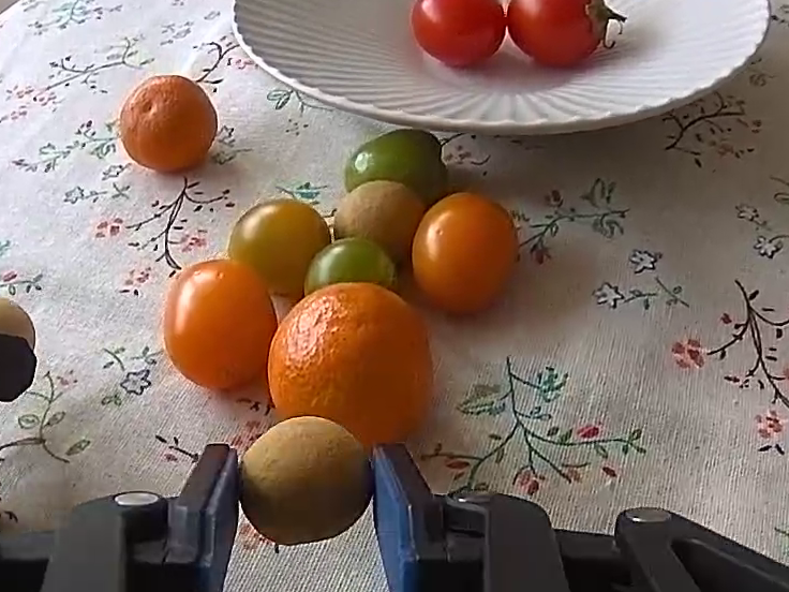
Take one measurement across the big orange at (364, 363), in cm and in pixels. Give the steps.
Actual size ≈ 3.9 cm
Edge pixels: (276, 332), (433, 388)
Size in the image = √((433 - 276)² + (388 - 332)²) = 167 px
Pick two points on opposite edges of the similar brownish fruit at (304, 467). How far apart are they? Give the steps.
Actual size ≈ 2.1 cm
Edge pixels: (302, 417), (309, 542)
Size in the image = √((309 - 302)² + (542 - 417)²) = 125 px
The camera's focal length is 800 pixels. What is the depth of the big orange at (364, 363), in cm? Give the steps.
Depth = focal length × actual size / size in the image = 800 × 3.9 / 167 = 18.7 cm
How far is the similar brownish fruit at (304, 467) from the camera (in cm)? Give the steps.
Depth = focal length × actual size / size in the image = 800 × 2.1 / 125 = 13.4 cm
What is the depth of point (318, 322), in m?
0.183
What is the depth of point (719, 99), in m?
0.276
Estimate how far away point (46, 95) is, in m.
0.356
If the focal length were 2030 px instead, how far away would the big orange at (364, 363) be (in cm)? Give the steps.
Depth = focal length × actual size / size in the image = 2030 × 3.9 / 167 = 47.4 cm
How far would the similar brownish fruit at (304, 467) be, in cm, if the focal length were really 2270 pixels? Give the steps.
Depth = focal length × actual size / size in the image = 2270 × 2.1 / 125 = 38.1 cm
